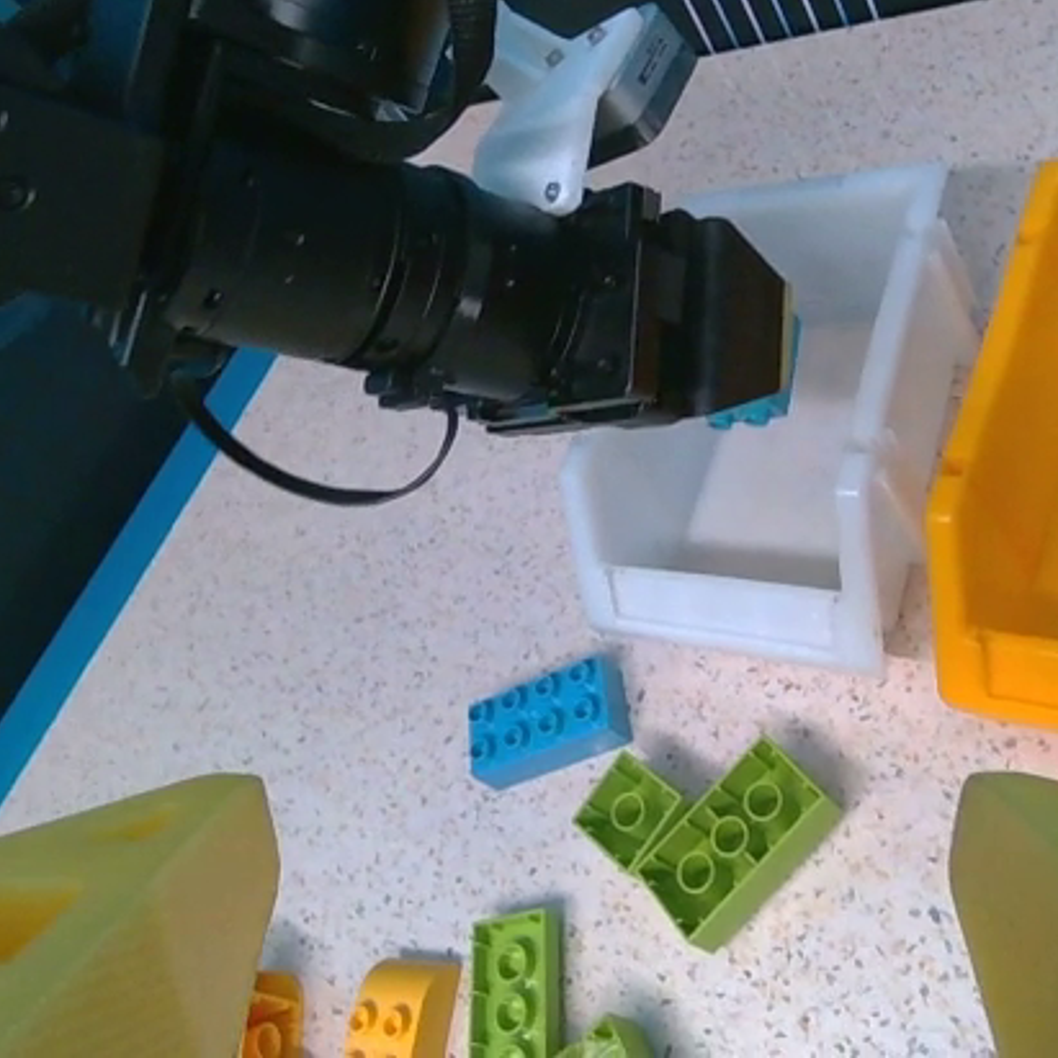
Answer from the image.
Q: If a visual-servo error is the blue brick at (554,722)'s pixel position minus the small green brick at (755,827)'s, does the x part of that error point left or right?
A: left
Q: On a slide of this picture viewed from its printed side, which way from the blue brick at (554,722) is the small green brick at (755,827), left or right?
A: right
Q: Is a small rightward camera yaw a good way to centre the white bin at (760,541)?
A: yes
